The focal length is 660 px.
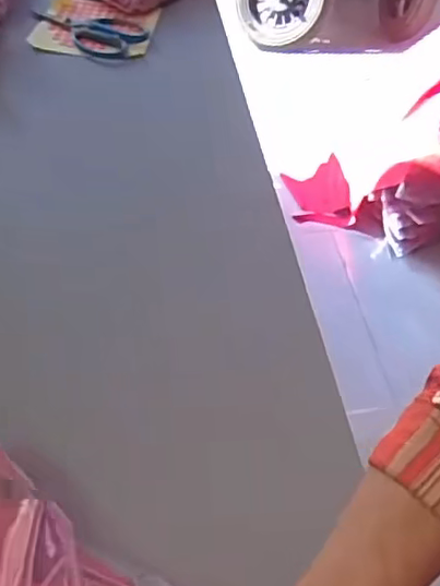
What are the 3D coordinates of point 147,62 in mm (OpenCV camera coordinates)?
(-95, -305, 879)

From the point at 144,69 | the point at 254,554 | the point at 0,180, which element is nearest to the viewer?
the point at 254,554

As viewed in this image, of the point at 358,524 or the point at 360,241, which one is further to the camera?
the point at 360,241

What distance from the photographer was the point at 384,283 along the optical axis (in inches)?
68.39

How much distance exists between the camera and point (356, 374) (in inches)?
73.21

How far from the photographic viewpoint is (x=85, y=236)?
0.778m

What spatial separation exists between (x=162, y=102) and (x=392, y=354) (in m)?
1.215

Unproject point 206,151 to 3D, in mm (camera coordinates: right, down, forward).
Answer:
(-16, -178, 826)

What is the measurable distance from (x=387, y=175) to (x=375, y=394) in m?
0.657

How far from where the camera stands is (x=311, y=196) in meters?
1.781

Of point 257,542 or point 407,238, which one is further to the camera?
point 407,238

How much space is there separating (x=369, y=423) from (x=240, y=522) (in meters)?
1.502

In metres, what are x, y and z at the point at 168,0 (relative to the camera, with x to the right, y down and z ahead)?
(-0.073, -0.418, 0.947)

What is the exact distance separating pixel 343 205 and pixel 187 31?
93.0 centimetres

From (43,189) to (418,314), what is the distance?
49.78 inches

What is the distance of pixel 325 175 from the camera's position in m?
1.783

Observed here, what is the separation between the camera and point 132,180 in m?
0.787

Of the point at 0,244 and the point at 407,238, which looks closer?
the point at 0,244

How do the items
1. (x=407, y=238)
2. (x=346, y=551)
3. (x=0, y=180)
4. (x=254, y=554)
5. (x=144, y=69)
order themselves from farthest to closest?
(x=407, y=238), (x=144, y=69), (x=0, y=180), (x=254, y=554), (x=346, y=551)

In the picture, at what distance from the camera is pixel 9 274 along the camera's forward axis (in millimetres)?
738

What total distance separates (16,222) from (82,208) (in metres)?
0.074

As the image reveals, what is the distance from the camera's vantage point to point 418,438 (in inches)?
12.35

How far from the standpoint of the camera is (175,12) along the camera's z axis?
0.941 m
